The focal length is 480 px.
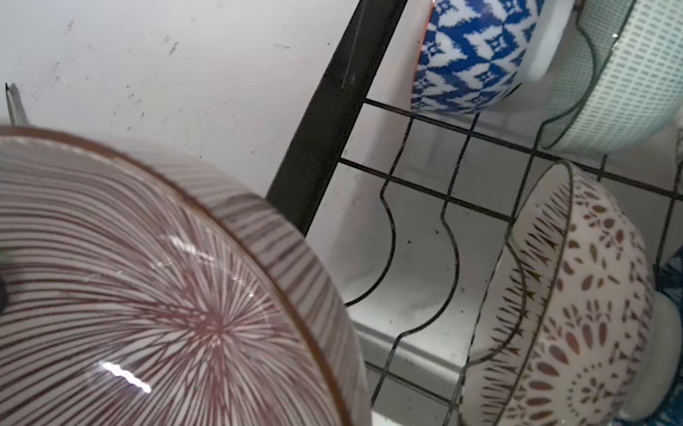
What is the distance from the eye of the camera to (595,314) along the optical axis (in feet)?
0.47

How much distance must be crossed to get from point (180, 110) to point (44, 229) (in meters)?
0.24

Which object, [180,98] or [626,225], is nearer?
[626,225]

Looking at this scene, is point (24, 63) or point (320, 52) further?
point (24, 63)

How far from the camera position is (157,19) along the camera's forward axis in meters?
0.38

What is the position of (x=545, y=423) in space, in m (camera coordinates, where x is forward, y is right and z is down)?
(0.149, 0.064, 0.061)

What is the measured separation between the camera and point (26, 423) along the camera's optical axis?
13.5 cm

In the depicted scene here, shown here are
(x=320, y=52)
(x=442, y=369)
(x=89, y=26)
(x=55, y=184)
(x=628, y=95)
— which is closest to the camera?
(x=55, y=184)

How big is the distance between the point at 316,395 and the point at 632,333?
100 mm

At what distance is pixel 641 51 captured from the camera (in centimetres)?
16.6

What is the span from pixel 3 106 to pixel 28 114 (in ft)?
0.08

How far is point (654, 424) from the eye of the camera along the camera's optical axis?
0.597 ft

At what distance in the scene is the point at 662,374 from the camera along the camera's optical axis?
16.3 centimetres

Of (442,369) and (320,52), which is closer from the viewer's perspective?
(442,369)

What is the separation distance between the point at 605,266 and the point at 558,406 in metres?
0.04

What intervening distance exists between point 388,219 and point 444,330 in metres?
0.07

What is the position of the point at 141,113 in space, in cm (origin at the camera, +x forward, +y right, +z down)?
(35.6, -13.9, -6.8)

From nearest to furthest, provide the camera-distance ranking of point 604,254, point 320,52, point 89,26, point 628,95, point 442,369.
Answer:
point 604,254
point 628,95
point 442,369
point 320,52
point 89,26

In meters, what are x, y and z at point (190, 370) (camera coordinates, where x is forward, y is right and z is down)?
(0.143, -0.041, 0.040)

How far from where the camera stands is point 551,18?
0.662ft

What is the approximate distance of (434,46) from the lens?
7.72 inches

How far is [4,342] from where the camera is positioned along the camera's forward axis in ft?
0.43

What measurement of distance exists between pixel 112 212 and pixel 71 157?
0.02m
